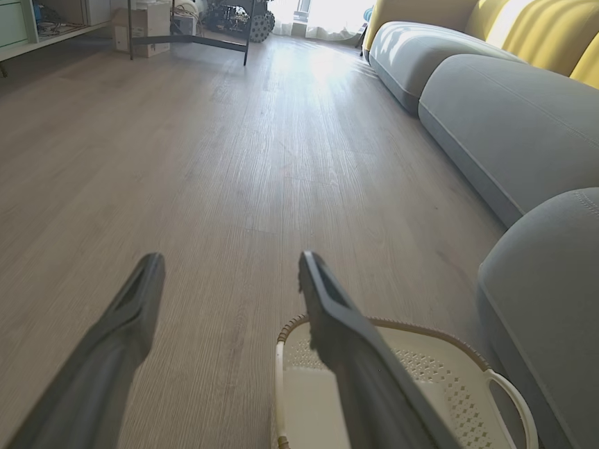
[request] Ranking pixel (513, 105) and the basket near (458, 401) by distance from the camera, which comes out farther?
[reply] Pixel (513, 105).
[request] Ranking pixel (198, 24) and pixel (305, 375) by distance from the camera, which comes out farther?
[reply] Pixel (198, 24).
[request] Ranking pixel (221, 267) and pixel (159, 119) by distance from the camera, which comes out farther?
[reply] Pixel (159, 119).
